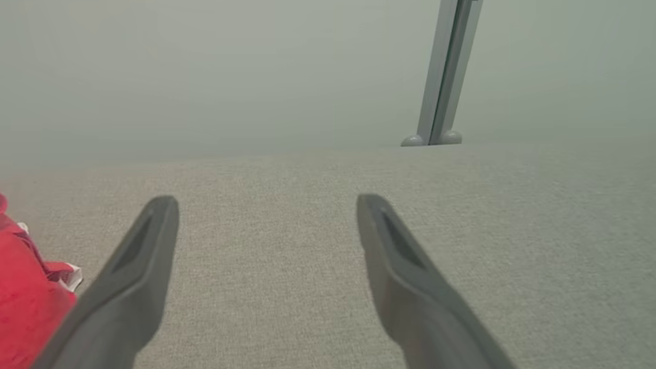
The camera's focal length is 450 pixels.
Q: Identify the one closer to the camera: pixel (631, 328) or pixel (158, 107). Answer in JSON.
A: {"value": "pixel (631, 328)"}
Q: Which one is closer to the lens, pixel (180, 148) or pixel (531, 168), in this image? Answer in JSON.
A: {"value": "pixel (531, 168)"}
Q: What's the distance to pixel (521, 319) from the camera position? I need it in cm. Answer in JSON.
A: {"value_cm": 28.8}
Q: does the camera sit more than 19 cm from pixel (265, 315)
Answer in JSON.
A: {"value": true}
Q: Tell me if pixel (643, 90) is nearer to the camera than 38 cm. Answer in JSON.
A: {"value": false}
